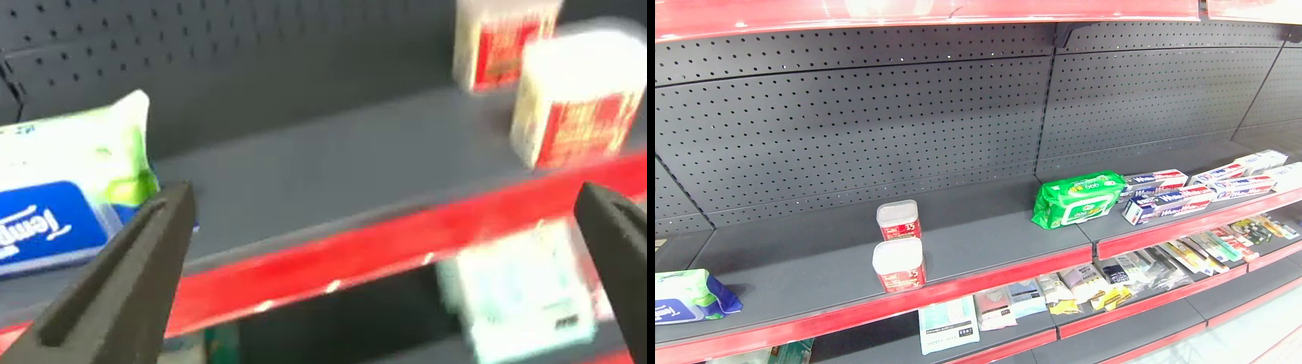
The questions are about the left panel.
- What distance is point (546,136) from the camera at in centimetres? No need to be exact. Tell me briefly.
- 35 cm.
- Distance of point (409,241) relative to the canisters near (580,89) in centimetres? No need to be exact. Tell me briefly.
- The distance is about 15 cm.
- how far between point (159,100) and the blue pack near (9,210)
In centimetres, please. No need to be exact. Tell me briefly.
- 22 cm or so.
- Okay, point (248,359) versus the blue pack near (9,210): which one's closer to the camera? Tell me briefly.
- It looks like the blue pack near (9,210) is nearer.
